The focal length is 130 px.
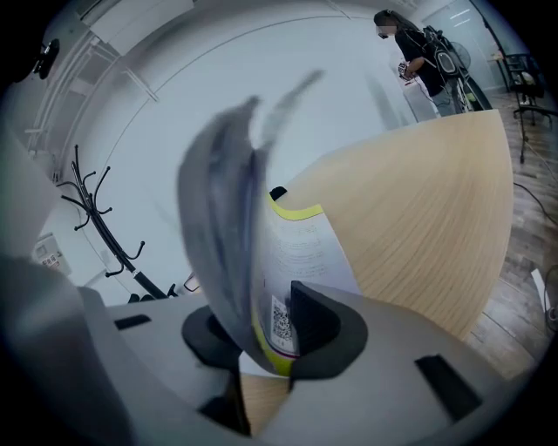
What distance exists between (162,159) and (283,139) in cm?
94.7

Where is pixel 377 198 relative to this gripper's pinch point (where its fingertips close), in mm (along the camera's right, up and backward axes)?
(158, 87, -64)

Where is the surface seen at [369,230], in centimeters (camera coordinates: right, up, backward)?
(11.1, -1.2, -14.3)

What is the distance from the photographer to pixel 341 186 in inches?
11.39

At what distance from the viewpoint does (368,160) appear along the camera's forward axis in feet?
0.960

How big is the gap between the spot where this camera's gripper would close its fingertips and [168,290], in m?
1.650

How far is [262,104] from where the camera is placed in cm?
77.9

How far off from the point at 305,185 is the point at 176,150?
3.229ft

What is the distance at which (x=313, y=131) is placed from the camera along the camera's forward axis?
0.886 meters

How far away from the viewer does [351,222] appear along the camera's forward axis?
0.574 ft

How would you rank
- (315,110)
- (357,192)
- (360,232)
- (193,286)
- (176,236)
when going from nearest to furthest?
1. (360,232)
2. (357,192)
3. (193,286)
4. (315,110)
5. (176,236)

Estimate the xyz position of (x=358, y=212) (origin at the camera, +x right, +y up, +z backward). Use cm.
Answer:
(12.1, 1.3, -18.1)

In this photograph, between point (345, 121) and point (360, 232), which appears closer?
point (360, 232)

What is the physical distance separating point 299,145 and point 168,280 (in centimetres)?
171.4

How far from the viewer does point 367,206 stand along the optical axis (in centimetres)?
17.5

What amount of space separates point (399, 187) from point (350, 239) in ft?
0.373

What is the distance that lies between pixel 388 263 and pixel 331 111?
1.246 m

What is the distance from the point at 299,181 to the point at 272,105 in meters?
0.671

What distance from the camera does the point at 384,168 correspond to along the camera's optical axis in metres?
0.215

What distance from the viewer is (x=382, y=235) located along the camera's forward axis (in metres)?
0.124

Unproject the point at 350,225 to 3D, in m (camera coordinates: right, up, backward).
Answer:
(0.101, -0.006, -0.173)

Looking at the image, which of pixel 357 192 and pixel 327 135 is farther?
pixel 327 135

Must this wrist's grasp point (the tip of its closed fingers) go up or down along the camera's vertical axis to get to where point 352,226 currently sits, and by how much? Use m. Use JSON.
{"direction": "up", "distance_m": 0.044}

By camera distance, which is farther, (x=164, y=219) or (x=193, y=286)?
(x=164, y=219)

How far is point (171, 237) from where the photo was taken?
0.933 meters

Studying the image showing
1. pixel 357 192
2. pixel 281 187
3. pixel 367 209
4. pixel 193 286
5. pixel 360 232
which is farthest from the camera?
pixel 281 187

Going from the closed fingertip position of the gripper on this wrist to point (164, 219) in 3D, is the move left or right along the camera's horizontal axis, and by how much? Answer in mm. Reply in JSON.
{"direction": "left", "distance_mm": 934}
